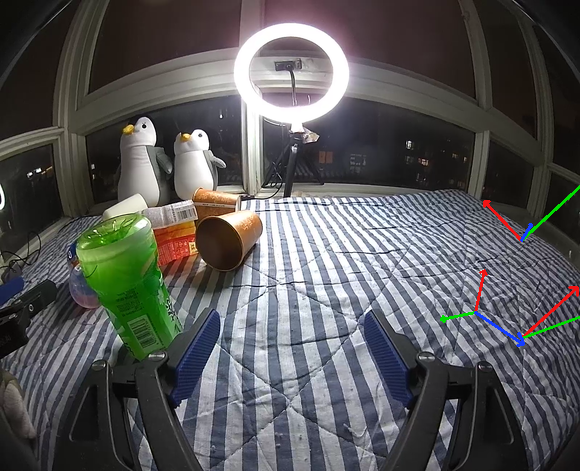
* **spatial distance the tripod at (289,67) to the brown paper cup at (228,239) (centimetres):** 49.2
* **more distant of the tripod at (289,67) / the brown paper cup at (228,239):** tripod
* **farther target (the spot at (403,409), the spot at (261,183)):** spot at (261,183)
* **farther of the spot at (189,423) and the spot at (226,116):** spot at (226,116)
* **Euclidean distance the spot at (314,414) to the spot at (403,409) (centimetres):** 7.1
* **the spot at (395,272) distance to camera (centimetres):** 29.2
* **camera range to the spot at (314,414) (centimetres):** 13.3
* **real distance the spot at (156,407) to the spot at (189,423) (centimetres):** 11.4
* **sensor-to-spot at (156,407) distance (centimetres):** 4.5
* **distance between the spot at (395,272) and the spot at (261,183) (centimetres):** 51.9
